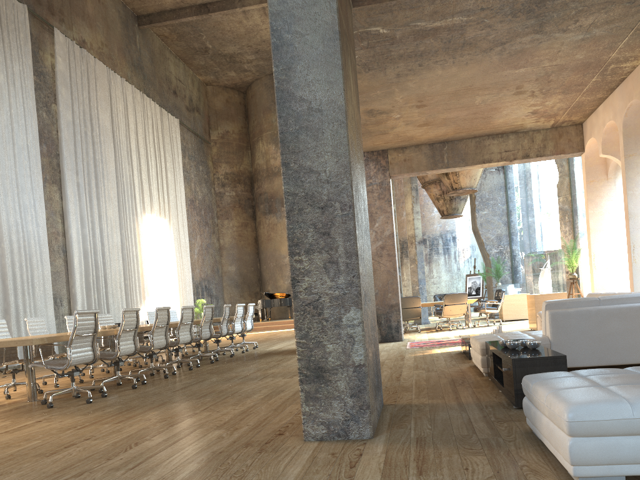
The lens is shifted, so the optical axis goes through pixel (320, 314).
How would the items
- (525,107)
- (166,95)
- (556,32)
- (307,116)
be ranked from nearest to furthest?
(307,116), (556,32), (525,107), (166,95)

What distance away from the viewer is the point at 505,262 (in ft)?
55.1

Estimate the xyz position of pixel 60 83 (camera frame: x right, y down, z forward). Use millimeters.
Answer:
(-6829, -6085, 14478)

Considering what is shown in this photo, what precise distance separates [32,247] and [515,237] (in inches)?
763

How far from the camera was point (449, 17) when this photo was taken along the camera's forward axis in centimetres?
595

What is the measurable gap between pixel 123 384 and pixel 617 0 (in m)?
7.49

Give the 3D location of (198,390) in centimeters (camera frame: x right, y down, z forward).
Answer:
(-140, 87, 632)

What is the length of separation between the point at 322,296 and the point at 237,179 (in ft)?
79.1

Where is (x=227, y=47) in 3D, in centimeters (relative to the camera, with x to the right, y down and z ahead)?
(-374, -1080, 2227)

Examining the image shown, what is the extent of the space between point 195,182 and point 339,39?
21.3 m

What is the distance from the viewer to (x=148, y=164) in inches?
747

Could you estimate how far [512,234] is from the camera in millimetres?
25651

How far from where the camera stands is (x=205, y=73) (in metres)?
24.5

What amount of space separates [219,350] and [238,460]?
25.0 ft

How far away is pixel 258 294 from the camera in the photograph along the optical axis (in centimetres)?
2700

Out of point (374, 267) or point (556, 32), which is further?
point (374, 267)

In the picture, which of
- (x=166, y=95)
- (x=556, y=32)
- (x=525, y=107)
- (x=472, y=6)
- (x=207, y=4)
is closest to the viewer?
(x=472, y=6)

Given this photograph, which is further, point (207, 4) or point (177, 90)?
point (177, 90)

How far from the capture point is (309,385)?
11.5ft

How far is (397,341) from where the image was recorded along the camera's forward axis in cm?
1104

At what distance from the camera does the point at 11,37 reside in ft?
41.9

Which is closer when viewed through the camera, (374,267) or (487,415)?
(487,415)

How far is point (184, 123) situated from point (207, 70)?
3.19 meters
